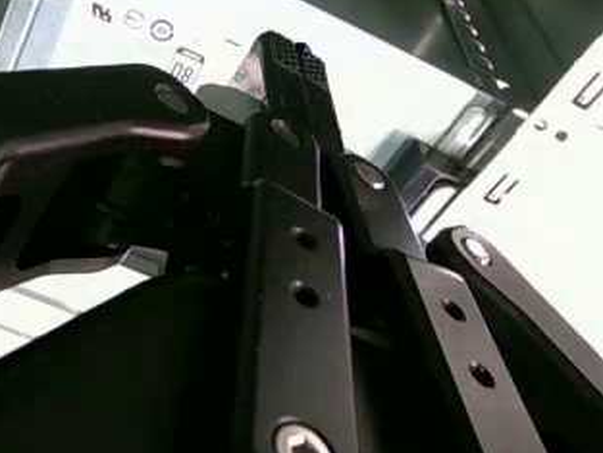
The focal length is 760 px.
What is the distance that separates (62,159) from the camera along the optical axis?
0.306ft

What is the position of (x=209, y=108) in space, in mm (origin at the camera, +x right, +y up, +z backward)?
(-15, 19, -123)

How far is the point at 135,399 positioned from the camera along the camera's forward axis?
0.073 metres

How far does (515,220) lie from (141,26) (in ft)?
1.025

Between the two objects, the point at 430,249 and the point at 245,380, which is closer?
the point at 245,380

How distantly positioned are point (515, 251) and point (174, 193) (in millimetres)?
395

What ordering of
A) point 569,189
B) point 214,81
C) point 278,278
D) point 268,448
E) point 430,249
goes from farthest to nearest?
point 569,189 → point 214,81 → point 430,249 → point 278,278 → point 268,448

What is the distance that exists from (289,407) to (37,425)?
0.071 feet

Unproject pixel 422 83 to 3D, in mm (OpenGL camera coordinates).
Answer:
(34, 41, -217)

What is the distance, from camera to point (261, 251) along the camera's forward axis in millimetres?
87

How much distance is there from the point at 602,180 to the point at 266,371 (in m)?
0.412

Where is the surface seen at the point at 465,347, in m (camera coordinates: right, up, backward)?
(0.018, -0.013, -0.091)

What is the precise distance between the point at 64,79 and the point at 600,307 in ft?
1.539

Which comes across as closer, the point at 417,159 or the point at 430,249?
the point at 430,249

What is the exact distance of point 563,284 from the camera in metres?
0.495

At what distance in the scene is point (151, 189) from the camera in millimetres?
109

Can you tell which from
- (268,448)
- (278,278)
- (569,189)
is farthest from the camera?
(569,189)

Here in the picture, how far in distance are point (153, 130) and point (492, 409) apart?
55 mm

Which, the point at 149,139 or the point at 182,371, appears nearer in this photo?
the point at 182,371

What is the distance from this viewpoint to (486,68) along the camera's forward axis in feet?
0.770

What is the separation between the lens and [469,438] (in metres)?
0.078

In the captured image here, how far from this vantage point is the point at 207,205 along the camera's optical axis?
113mm

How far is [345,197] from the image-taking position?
0.382ft
